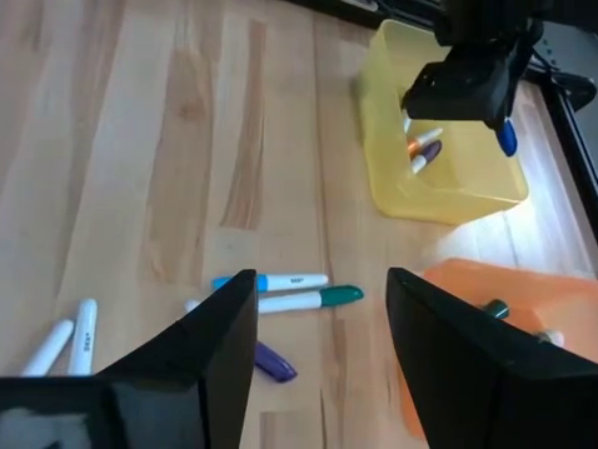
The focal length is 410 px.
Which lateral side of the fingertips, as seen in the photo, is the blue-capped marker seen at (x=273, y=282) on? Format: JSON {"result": "left"}
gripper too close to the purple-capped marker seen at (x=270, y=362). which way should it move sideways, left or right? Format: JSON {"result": "right"}
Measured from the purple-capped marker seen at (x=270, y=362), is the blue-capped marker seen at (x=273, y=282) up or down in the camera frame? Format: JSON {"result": "up"}
